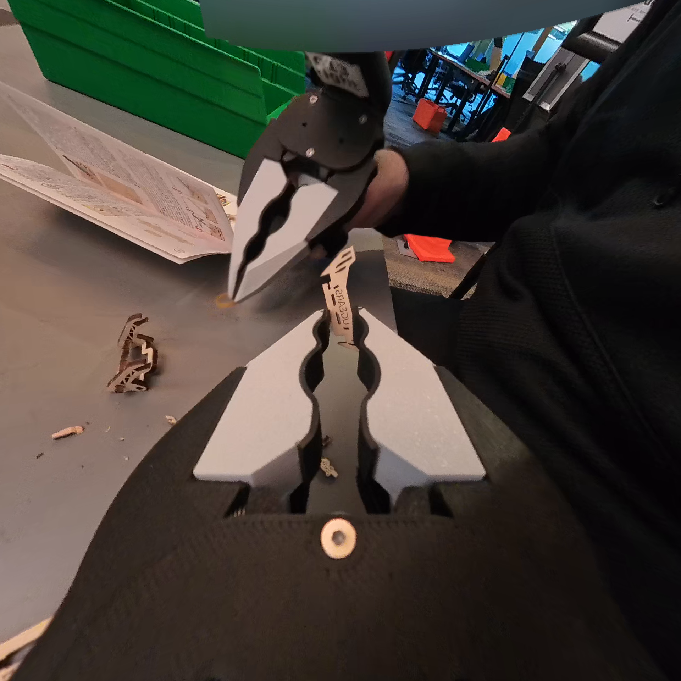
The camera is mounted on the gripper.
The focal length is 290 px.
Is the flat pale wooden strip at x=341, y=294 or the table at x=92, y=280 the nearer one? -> In the comparison between the flat pale wooden strip at x=341, y=294 and the table at x=92, y=280, the closer to the camera is the flat pale wooden strip.
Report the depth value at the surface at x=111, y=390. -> Measured from the camera, the surface at x=111, y=390 is 162 millimetres away.
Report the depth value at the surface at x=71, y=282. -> The picture puts the surface at x=71, y=282 at a depth of 200 millimetres.
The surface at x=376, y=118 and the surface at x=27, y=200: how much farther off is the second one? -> The depth offset of the surface at x=27, y=200 relative to the surface at x=376, y=118 is 40 millimetres.
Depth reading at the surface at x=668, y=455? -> The surface at x=668, y=455 appears at a camera distance of 132 millimetres.
